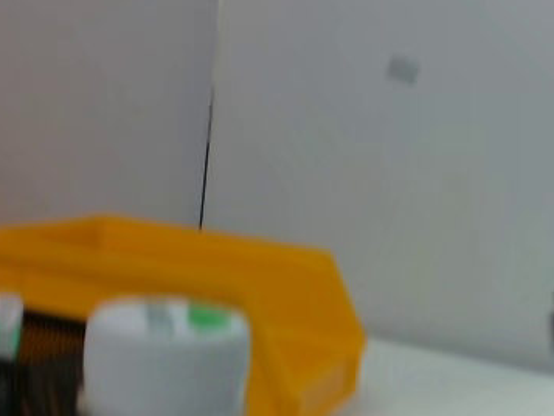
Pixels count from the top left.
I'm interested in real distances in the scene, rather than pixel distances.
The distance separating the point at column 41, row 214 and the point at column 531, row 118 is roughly 43.3 centimetres.
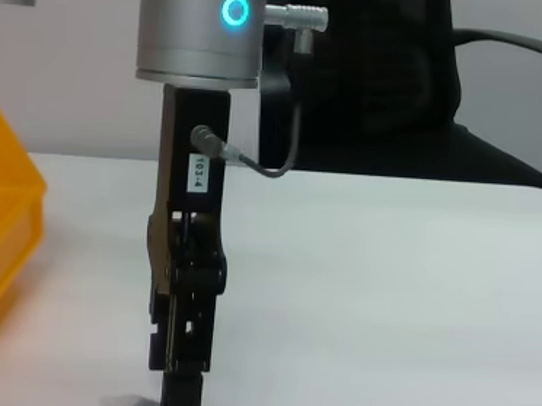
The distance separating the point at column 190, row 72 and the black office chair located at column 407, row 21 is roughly 157.2 centimetres.
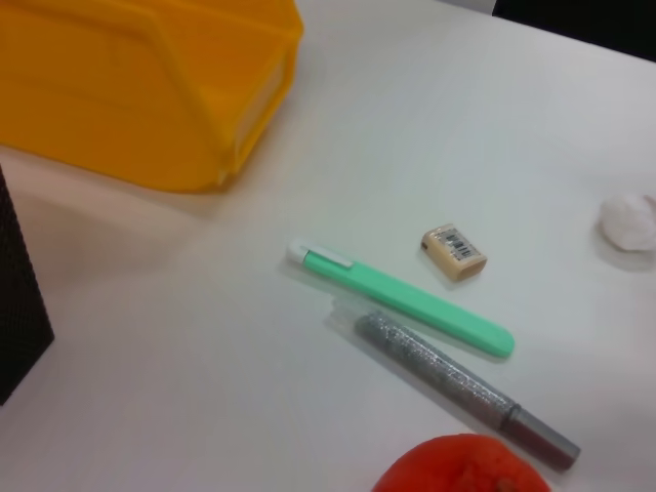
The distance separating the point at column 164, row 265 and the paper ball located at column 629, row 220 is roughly 27.6 centimetres.
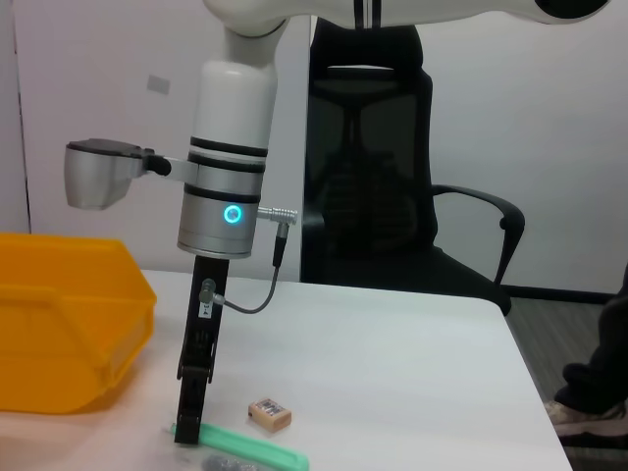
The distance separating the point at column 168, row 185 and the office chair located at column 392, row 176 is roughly 112.9 centimetres.
